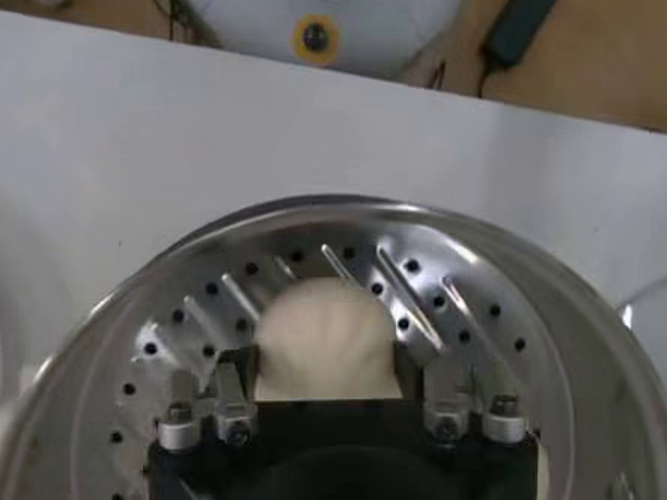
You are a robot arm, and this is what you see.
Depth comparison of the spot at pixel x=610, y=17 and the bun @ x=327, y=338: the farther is the spot at pixel x=610, y=17.
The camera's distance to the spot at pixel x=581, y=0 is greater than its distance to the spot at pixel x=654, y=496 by 0.958 m.
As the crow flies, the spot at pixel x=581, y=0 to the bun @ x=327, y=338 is 1.299 m.
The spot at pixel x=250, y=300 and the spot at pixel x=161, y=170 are 0.185 m apart.
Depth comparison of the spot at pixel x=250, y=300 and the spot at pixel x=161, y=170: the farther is the spot at pixel x=161, y=170.
